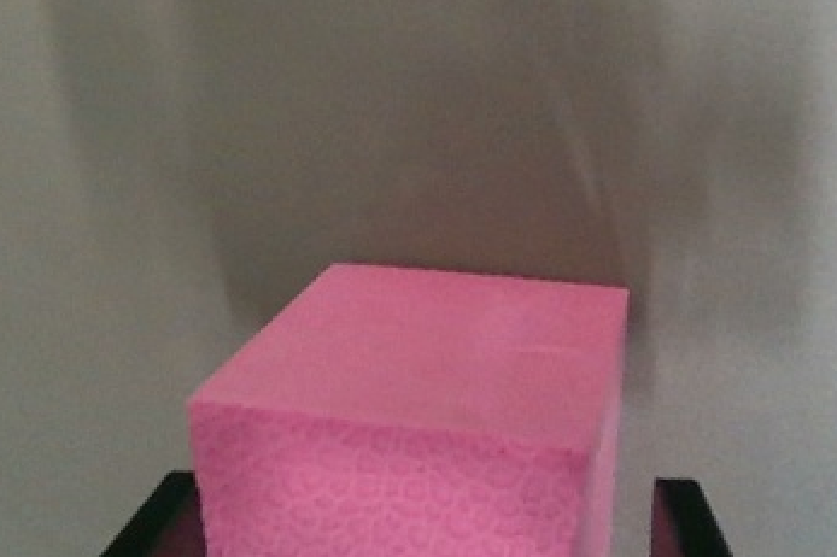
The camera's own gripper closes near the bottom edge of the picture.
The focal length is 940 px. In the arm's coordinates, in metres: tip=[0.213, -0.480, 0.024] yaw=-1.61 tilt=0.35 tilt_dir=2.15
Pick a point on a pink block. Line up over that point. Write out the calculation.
Pink block: pixel (401, 517)
Spot straight below the gripper: (433, 542)
Offset right in the image ≈ 0.008 m (measured in the arm's xy plane; from this camera angle, the point appears left of the landing spot)
Offset up in the image ≈ 0.027 m
Image right, in the arm's axes = (cos(yaw), sin(yaw)) = (cos(-1.61), sin(-1.61)) = (-0.039, -0.999)
Image up, in the arm's axes = (-sin(yaw), cos(yaw)) = (0.999, -0.039)
Move = offset right · image right + offset up · image up = 0.008 · (-0.039, -0.999) + 0.027 · (0.999, -0.039) = (0.027, -0.009) m
Goal = tip + move = (0.213, -0.480) + (0.027, -0.009) = (0.240, -0.489) m
Distance to move = √(0.027² + (-0.009)²) = 0.028 m
Lined up before the move (within 0.02 m)? 0.028 ≥ 0.02, so no
